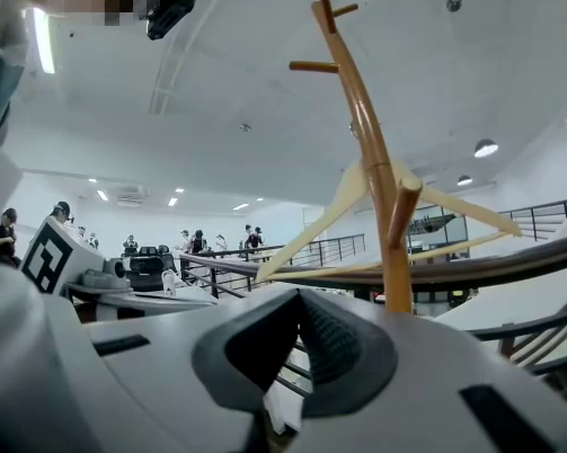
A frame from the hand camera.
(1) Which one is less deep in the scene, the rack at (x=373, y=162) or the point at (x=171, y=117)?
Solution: The rack at (x=373, y=162) is closest.
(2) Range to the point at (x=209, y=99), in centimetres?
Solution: The depth is 227.5 cm.
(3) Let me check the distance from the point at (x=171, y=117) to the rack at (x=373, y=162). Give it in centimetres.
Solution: About 366.7 cm, straight-line.
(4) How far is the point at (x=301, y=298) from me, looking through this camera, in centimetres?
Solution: It's roughly 10.9 cm from the lens.
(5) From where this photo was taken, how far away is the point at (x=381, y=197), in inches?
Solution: 6.8 in or so.
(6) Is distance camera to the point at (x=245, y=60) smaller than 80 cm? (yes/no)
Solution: no
